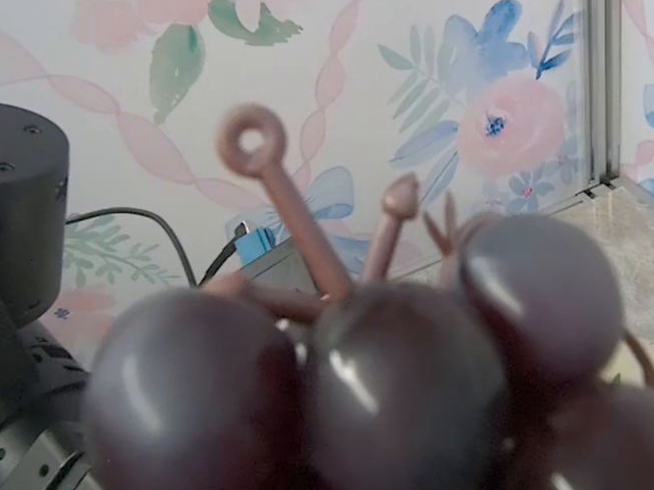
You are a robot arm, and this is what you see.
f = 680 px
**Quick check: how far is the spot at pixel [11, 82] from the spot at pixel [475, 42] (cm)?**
43.9 cm

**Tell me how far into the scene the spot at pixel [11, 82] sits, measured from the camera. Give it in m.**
0.582 m

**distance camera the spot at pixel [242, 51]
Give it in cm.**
62.6 cm

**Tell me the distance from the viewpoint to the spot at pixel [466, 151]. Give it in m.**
0.763 m

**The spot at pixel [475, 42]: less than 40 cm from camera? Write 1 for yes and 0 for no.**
0

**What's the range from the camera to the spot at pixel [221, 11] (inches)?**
23.7 in

